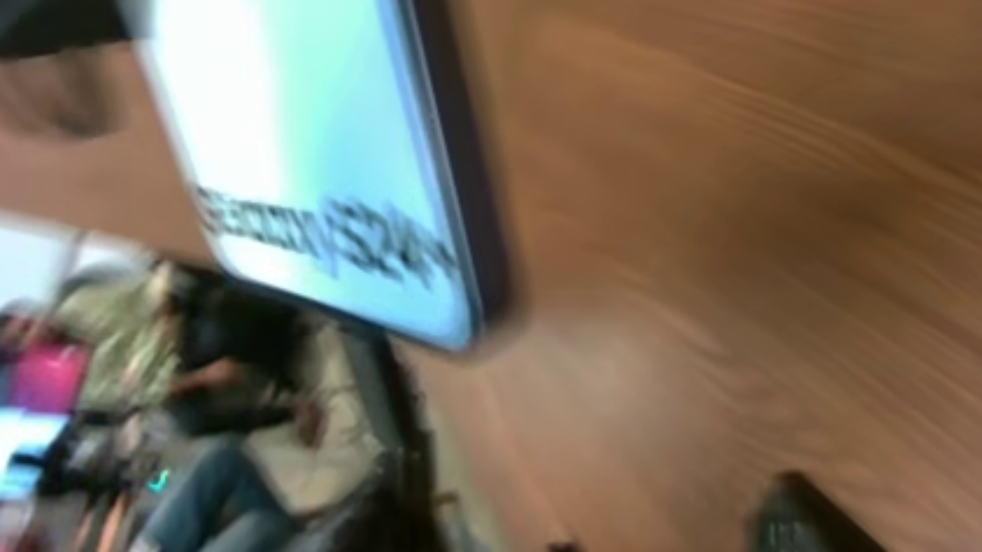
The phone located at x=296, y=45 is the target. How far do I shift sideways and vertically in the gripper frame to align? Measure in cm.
left: 4.1 centimetres; up: 5.2 centimetres
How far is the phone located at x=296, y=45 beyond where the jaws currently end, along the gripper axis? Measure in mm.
29 millimetres
